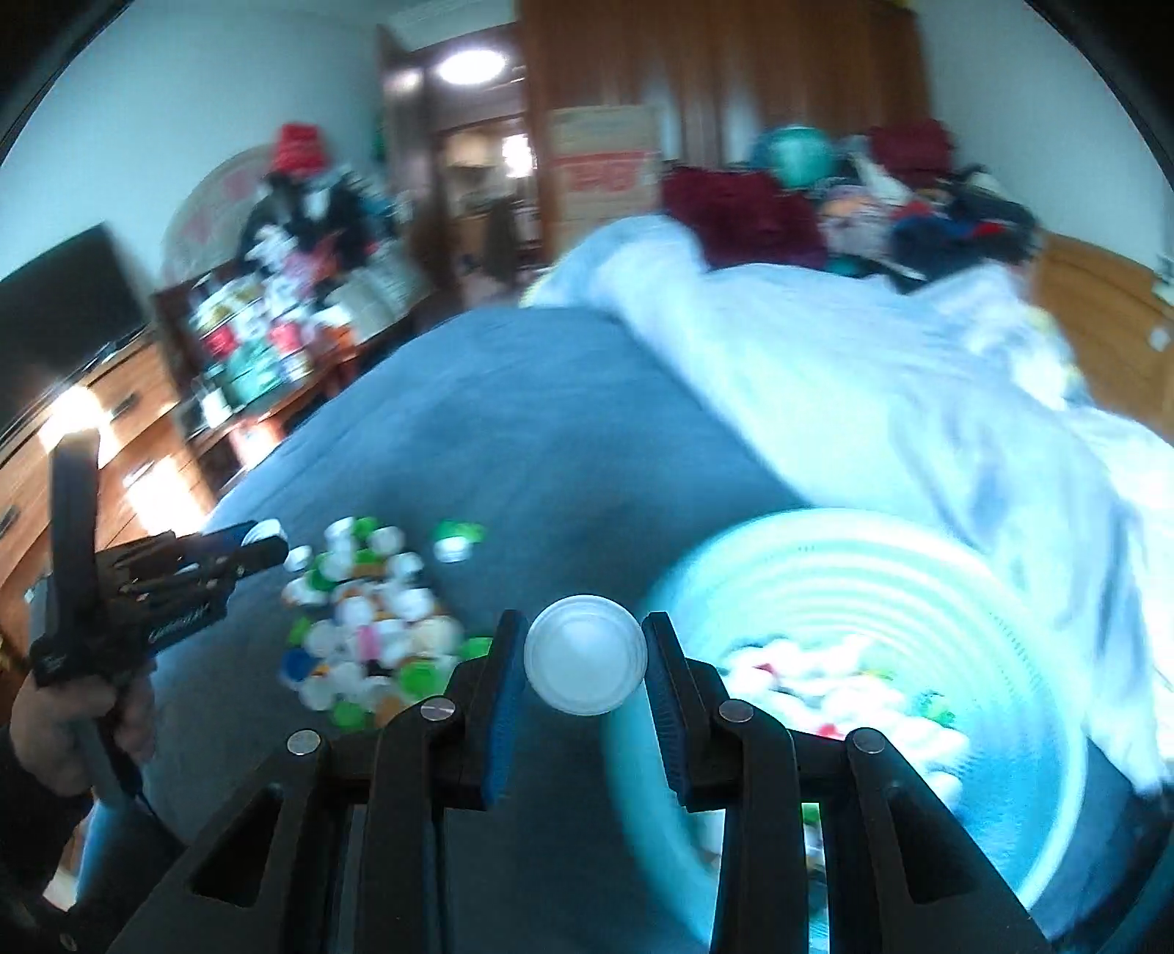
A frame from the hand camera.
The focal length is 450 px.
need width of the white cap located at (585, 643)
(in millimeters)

About 31 mm across.

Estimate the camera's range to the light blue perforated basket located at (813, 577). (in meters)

Close to 0.344 m.

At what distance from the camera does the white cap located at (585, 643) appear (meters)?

Roughly 0.110 m from the viewpoint.

